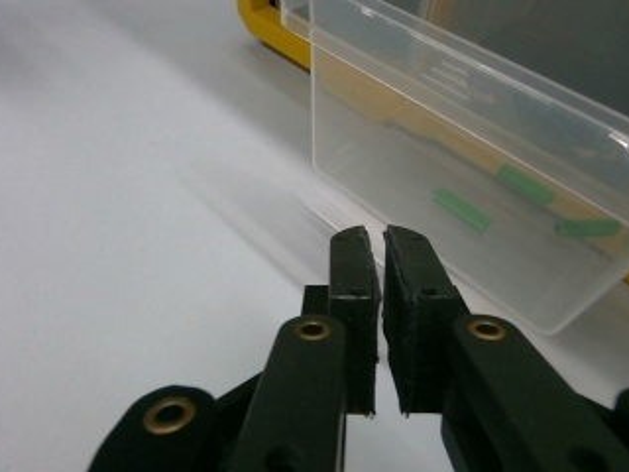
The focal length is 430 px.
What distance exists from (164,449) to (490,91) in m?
0.088

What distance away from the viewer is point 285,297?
0.567 ft

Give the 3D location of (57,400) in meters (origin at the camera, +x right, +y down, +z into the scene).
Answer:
(-0.086, 0.056, 0.149)

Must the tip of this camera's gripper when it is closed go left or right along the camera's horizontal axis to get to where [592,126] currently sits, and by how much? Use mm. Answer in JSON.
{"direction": "right", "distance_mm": 39}

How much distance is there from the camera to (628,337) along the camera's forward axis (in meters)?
0.162

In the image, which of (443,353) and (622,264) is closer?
(443,353)

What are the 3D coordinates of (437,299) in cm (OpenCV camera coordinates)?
(2.1, 1.1, 7.3)

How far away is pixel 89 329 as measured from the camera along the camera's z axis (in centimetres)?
16.4

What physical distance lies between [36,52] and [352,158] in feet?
0.780

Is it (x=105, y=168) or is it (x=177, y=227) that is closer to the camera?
(x=177, y=227)

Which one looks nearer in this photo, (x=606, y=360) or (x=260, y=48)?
(x=606, y=360)

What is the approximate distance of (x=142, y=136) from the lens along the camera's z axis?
23.0 centimetres

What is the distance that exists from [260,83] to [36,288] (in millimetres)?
162

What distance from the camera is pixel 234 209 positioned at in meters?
0.200

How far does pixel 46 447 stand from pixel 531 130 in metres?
0.167

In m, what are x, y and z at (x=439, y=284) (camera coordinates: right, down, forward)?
(0.023, 0.009, 0.077)

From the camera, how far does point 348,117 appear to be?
144 millimetres

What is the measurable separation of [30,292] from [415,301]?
16.4cm

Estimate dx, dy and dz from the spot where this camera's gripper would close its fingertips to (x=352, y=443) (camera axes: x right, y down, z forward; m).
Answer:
(-0.003, 0.062, 0.028)

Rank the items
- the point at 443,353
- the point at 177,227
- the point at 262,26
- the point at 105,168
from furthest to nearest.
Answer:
the point at 262,26 → the point at 105,168 → the point at 177,227 → the point at 443,353

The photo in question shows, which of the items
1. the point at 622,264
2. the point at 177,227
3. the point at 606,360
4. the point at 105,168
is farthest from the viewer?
the point at 105,168

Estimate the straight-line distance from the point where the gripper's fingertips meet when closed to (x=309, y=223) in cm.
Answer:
8.7

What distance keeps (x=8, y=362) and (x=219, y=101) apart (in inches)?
6.42

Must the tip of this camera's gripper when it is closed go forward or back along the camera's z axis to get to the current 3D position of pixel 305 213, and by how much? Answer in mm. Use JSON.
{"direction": "forward", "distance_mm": 87}

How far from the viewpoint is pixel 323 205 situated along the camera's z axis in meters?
0.203

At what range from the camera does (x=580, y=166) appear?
0.271ft

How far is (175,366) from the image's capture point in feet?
0.511
